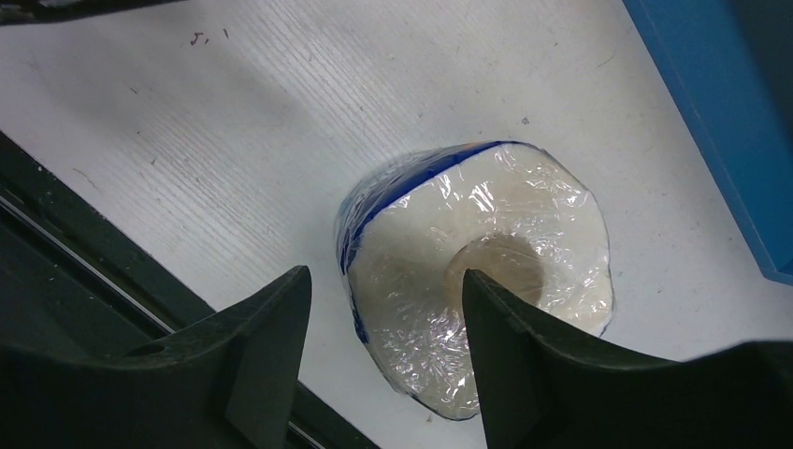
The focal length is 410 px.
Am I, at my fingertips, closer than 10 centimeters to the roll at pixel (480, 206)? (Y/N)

Y

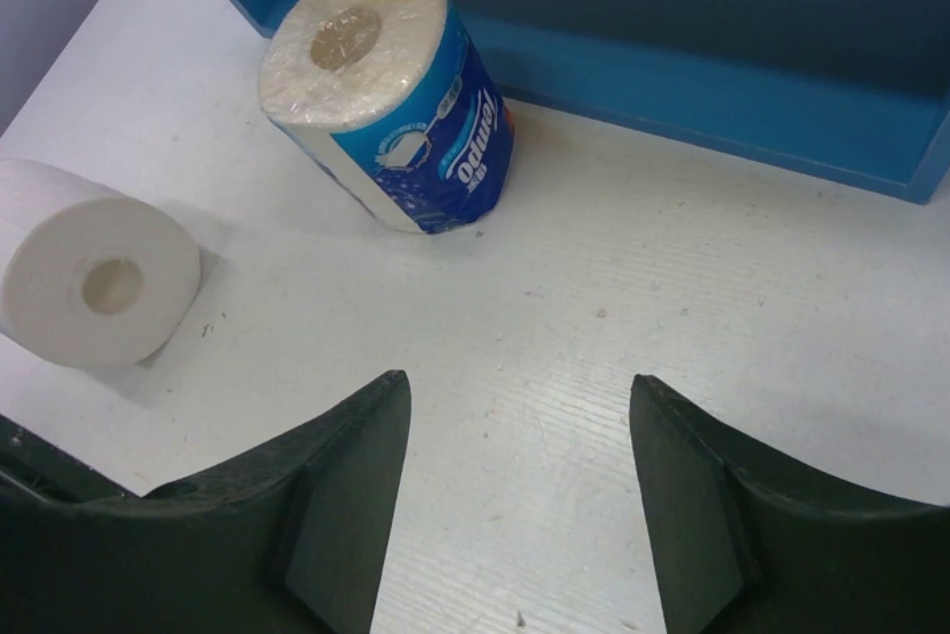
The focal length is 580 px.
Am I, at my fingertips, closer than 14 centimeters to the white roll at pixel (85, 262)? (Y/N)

N

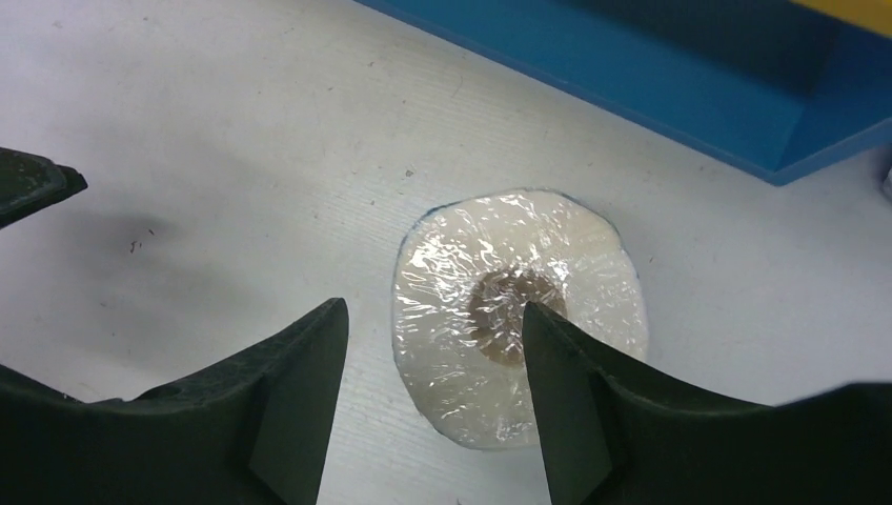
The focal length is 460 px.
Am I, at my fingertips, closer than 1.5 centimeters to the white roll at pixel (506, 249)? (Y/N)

N

